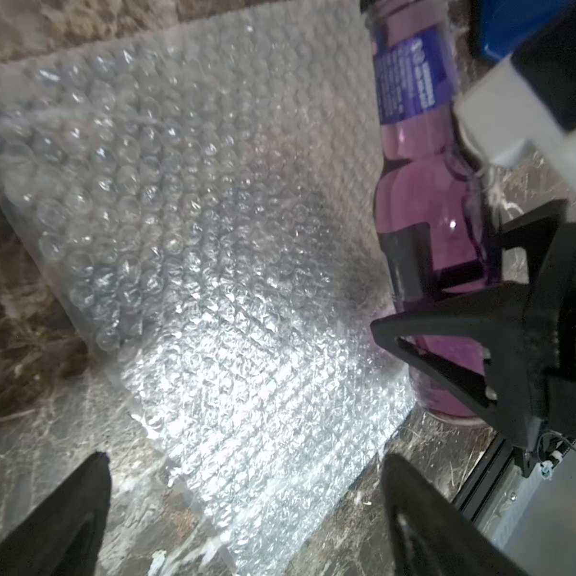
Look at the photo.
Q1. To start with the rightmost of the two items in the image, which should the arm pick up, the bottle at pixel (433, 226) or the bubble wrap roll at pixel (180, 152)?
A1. the bottle

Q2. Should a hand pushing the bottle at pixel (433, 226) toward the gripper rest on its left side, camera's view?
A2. no

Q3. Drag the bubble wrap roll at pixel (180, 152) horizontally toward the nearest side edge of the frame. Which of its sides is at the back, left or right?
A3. right

